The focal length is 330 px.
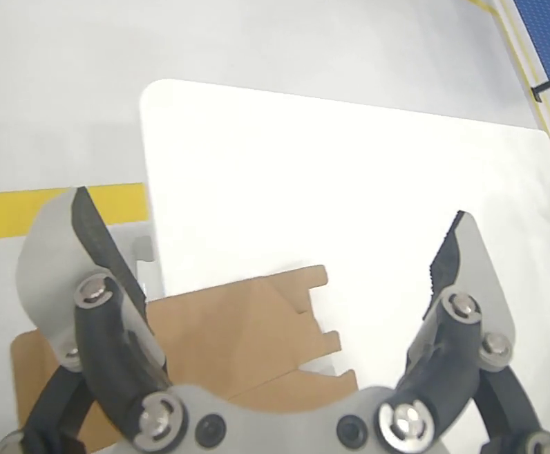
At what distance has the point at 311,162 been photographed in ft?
1.106

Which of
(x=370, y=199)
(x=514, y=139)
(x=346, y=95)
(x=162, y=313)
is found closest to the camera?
(x=162, y=313)

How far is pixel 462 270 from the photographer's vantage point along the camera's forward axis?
0.097 metres

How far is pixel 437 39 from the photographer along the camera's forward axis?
1951 millimetres

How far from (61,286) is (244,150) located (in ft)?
0.759

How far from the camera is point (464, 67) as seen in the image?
2063mm

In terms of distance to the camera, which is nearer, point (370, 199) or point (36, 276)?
point (36, 276)

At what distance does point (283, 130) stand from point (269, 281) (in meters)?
0.152

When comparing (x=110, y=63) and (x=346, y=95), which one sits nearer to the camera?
(x=110, y=63)

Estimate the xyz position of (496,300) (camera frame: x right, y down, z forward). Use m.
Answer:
(0.062, 0.021, 0.091)

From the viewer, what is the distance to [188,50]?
1006 millimetres

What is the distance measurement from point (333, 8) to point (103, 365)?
5.777 ft

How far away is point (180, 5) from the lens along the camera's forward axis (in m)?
1.021

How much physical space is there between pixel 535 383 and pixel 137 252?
83.4cm

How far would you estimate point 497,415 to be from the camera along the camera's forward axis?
0.077m

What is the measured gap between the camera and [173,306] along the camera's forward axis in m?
0.243

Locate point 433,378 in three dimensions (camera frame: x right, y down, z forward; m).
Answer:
(0.034, 0.032, 0.070)

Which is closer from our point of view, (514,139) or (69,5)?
(514,139)

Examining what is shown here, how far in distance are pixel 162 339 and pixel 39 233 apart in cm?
16.4

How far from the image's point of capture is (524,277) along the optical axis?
0.571 m

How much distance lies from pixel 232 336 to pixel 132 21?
103.7 cm

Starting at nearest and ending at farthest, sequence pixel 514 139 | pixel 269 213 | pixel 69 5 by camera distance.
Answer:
pixel 269 213 < pixel 514 139 < pixel 69 5

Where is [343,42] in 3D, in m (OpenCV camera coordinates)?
(0.315, -0.845, 1.433)
